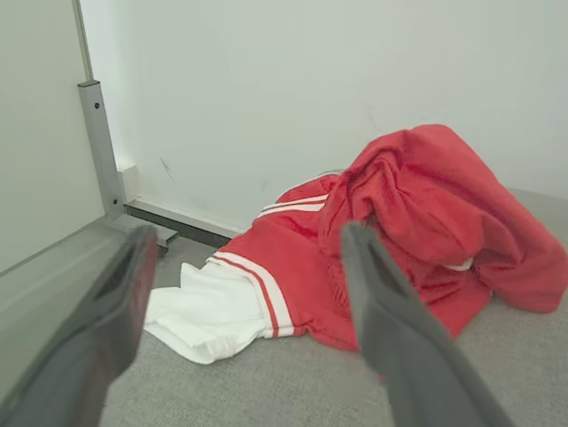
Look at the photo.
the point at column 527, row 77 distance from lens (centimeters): 59.9
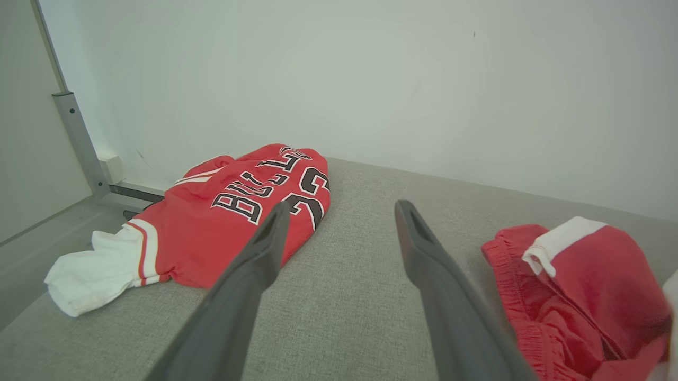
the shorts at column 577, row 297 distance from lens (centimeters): 17.3
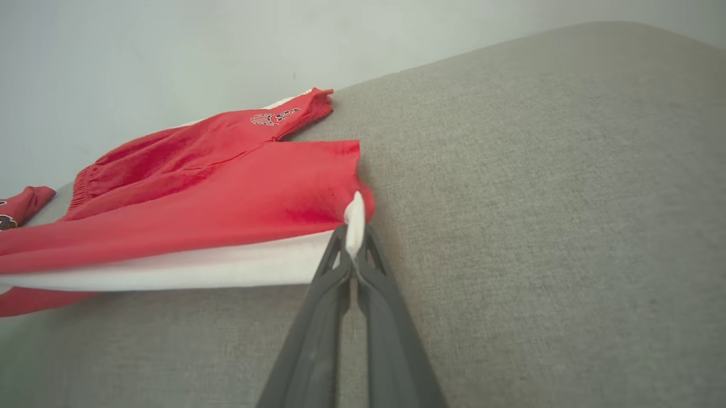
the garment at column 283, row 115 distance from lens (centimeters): 29.6
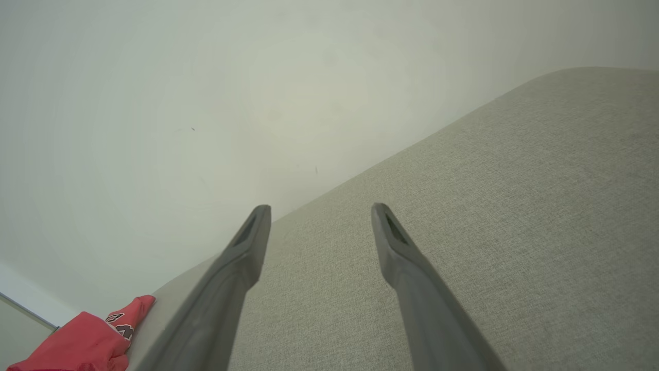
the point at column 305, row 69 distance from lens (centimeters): 52.4
